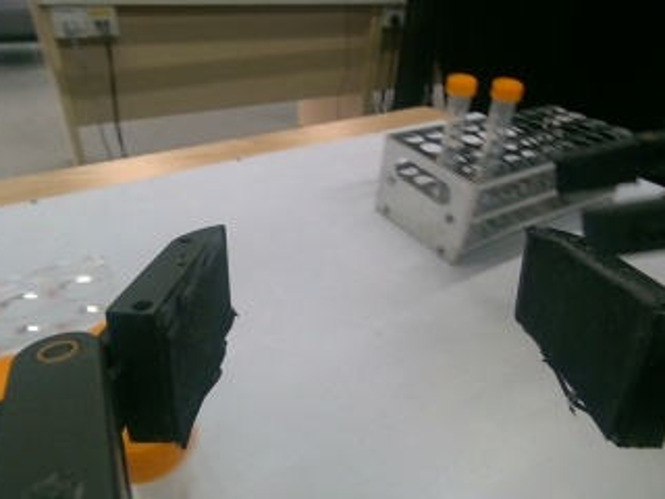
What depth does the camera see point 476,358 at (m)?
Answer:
The depth is 0.285 meters.
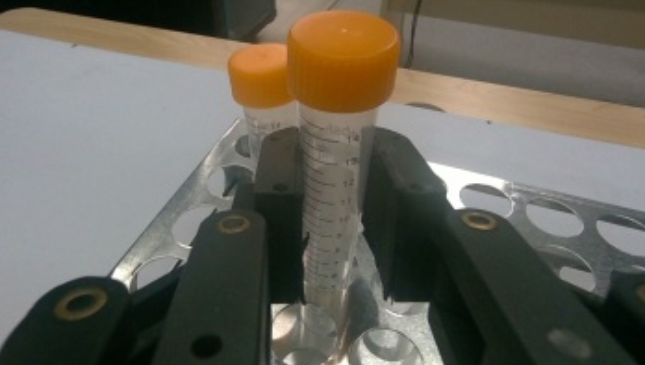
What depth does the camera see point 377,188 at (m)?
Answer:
The depth is 0.088 meters.
